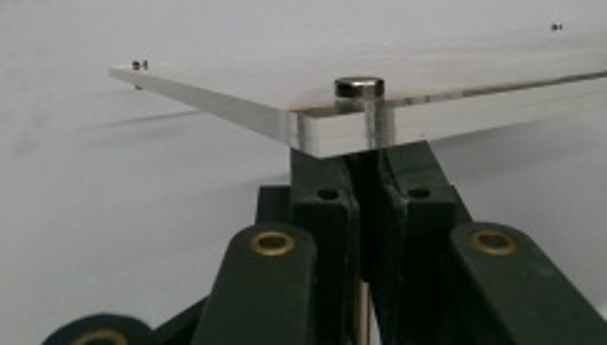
the camera and point (x=310, y=221) less than 0.12 metres apart?
a: Yes b: No
a
i need the depth for point (x=503, y=11)
a: 0.312 metres b: 0.494 metres
b
distance from camera to point (x=233, y=263)?
a: 0.023 metres b: 0.070 metres c: 0.040 metres d: 0.013 metres
b
Who is nearer to the camera, point (x=186, y=1) or point (x=563, y=28)?
a: point (x=186, y=1) b: point (x=563, y=28)
a
Checking: how far is point (x=418, y=278) from my camera right now?
a: 0.026 metres b: 0.046 metres c: 0.144 metres d: 0.081 metres
d
What depth would a depth sensor at the camera report for point (x=61, y=38)?
a: 0.230 metres b: 0.354 metres
b
